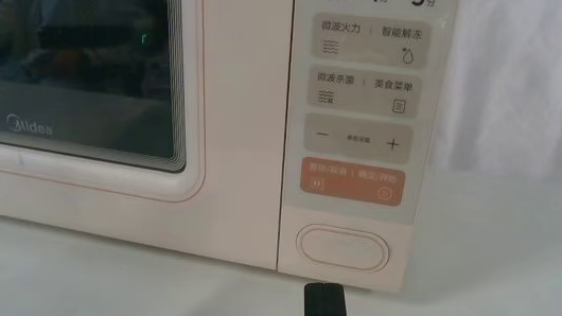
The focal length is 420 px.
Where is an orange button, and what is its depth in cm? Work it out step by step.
Location: (353, 182)
Edge pixels: (301, 173), (403, 189)
Size in pixels = √((403 − 301)² + (189 − 173)²) = 103 px
Real size ≈ 5.9 cm
Depth = focal length × real size ÷ size in pixels = 420 × 5.9 ÷ 103 = 24.1 cm
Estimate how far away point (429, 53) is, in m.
0.207
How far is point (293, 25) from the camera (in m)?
0.215
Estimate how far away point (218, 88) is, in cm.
23.7
